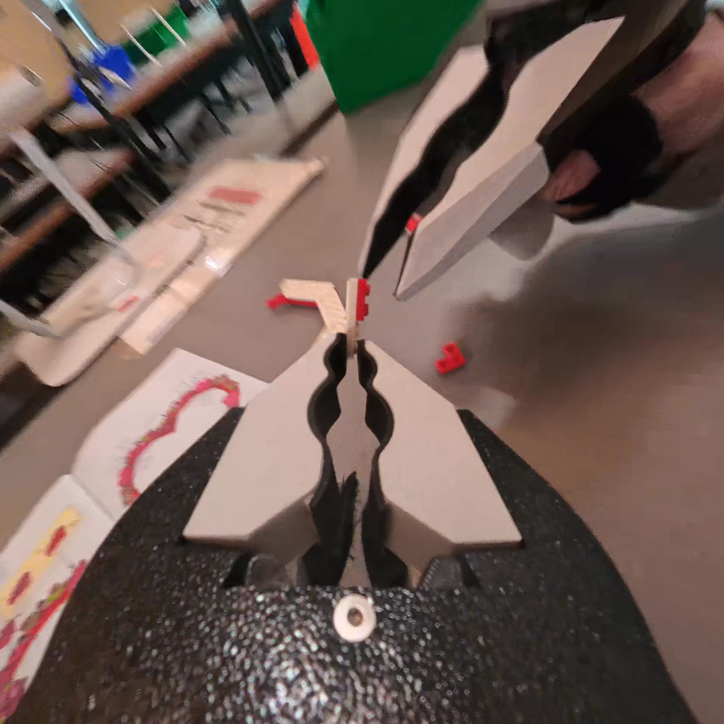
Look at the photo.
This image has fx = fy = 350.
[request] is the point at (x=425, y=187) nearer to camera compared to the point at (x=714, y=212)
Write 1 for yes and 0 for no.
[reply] 1
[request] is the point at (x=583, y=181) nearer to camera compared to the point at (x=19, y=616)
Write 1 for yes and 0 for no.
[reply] 1
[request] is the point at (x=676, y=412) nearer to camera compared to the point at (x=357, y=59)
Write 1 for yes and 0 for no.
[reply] 1
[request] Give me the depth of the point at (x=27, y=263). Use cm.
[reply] It's about 125.3 centimetres away.
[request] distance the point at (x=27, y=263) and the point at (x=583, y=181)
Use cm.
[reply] I'd say 175.5 centimetres.
